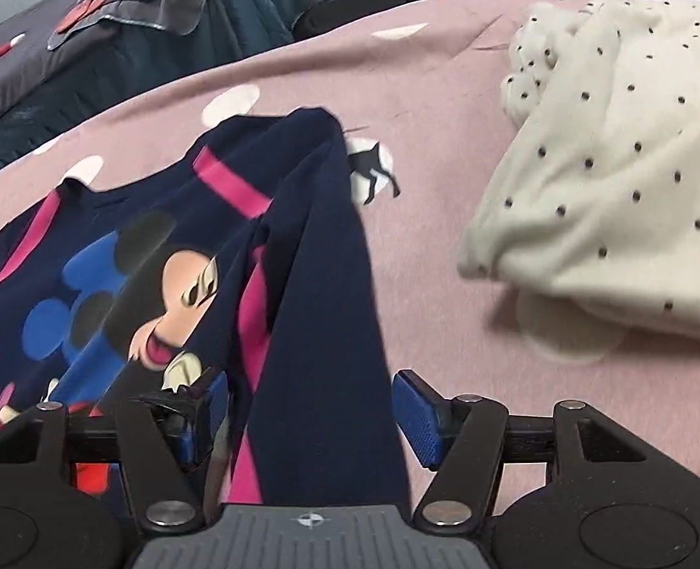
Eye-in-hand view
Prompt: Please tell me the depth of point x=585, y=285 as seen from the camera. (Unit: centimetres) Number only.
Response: 18.0

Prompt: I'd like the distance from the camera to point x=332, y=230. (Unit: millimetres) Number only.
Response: 291

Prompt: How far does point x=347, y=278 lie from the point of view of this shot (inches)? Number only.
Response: 10.7

